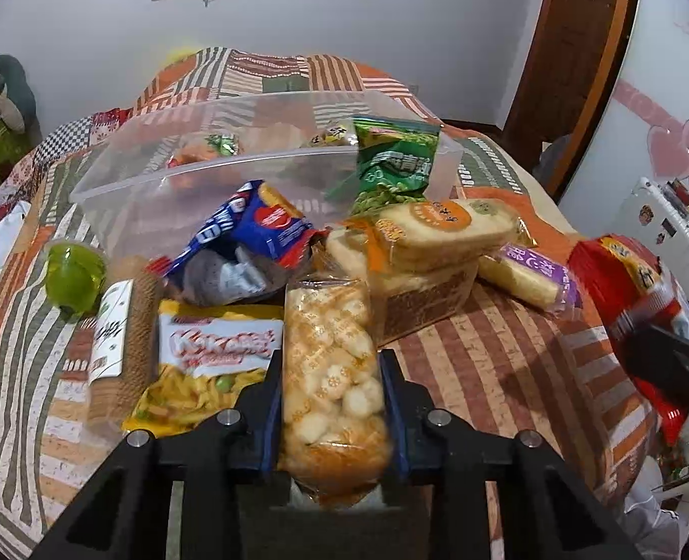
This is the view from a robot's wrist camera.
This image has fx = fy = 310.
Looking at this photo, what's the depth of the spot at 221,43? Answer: Roughly 1.060 metres
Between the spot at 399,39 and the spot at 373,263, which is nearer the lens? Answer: The spot at 373,263
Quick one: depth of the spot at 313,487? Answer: Roughly 0.076 metres
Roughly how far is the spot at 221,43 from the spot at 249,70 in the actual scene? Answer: Roughly 0.910 metres
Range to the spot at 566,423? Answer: Roughly 0.124 metres
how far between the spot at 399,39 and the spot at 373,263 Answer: Roughly 1.810 metres
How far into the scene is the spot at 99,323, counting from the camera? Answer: Roughly 0.116 metres
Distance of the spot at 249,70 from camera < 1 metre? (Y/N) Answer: Y
